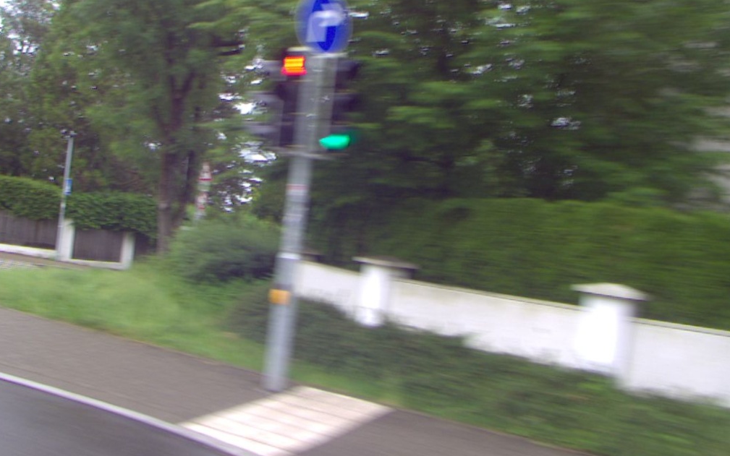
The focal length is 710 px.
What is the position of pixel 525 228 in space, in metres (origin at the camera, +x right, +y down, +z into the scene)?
(1.74, 0.00, 8.35)

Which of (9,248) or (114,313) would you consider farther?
(9,248)

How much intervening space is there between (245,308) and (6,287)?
3703mm

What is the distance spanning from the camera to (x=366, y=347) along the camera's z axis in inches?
328

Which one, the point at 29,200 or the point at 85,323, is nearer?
the point at 85,323

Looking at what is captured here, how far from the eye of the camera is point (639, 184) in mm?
8946

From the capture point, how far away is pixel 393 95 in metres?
8.48

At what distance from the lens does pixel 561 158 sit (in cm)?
895

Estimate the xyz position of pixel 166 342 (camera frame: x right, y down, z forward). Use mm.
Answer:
(-2394, 1333, 8358)

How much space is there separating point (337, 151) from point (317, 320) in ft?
10.3

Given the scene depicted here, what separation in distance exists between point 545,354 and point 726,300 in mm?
1685

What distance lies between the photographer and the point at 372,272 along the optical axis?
29.4 ft

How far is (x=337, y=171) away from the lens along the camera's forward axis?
1103cm

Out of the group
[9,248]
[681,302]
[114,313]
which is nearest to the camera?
[681,302]

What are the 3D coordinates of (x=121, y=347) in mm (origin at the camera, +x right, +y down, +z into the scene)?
(-2820, 1335, 7918)

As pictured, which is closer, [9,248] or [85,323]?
[85,323]

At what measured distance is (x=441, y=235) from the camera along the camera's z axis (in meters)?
8.95

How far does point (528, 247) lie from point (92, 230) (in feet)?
78.9

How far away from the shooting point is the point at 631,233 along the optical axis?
7878 millimetres

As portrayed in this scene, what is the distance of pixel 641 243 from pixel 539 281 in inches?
43.1

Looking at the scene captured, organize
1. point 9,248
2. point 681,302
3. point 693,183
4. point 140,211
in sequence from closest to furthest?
point 681,302 → point 693,183 → point 9,248 → point 140,211

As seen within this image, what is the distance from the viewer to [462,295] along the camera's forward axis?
8.34 meters

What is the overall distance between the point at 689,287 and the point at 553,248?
4.40 ft
